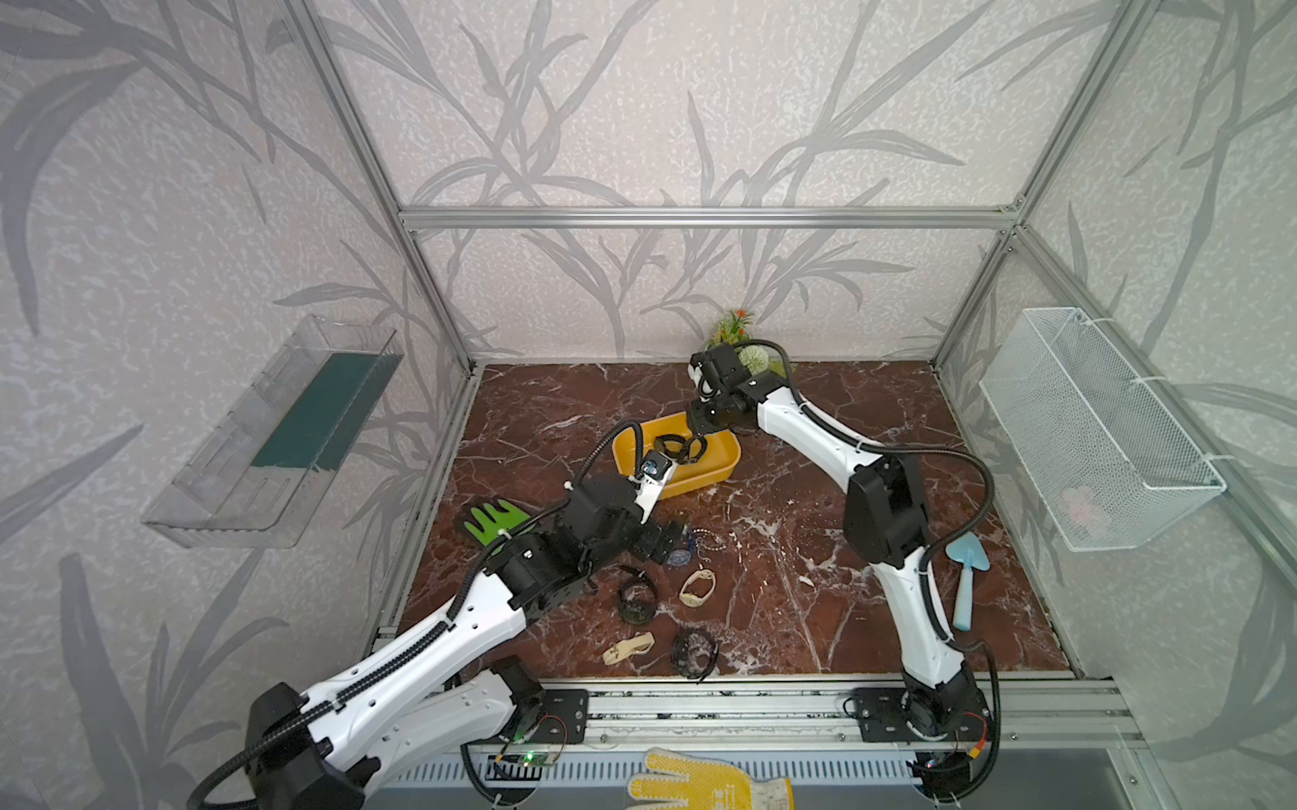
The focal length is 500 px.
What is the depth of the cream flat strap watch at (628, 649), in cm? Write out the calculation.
Real span ≈ 8.8 cm
Edges: (602, 660), (655, 638)
Span in the image = √((655 - 602)² + (660 - 638)²) = 57 px
Distance from the camera = focal length · real span / span in the image = 500 · 8.8 / 57 = 77.2 cm
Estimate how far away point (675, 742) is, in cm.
73.6
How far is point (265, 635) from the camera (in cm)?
68.3
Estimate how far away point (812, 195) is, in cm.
95.3
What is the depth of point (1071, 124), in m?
0.824
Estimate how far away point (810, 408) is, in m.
0.666
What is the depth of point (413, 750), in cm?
51.0
